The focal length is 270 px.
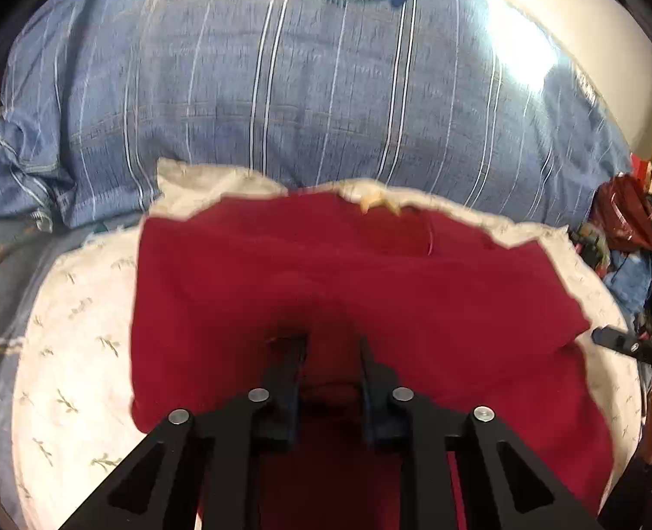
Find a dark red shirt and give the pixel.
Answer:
[369, 278]

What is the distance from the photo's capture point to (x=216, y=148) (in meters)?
0.262

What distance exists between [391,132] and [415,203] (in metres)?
0.092

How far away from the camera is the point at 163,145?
238 mm

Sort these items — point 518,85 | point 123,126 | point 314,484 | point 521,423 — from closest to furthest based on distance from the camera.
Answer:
point 314,484, point 521,423, point 123,126, point 518,85

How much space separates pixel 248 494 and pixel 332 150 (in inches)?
12.35

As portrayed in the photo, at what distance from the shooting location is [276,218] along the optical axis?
224 millimetres

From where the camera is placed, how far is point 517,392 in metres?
0.139

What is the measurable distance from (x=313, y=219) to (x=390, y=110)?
0.172 m

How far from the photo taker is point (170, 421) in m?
0.060

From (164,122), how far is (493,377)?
38.2 centimetres

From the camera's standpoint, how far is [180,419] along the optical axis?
0.061m

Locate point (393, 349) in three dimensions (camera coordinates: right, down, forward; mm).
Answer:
(39, 48, 145)

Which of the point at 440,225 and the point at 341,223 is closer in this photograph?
the point at 341,223

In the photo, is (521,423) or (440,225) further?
(440,225)

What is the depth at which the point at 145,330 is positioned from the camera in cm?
11.9

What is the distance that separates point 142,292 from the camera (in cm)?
13.2

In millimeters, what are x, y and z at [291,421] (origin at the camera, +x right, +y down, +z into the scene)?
(-10, 45, 68)
